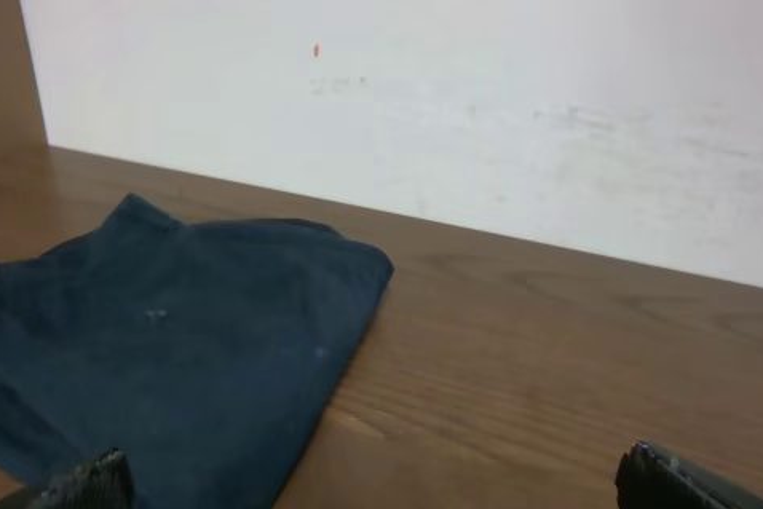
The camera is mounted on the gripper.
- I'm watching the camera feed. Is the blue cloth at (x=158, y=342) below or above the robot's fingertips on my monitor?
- Above
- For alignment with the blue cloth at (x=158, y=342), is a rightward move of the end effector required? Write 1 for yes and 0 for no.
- 0
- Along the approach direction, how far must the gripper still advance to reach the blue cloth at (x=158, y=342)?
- About 18.7 cm
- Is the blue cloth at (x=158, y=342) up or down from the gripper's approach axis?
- Down
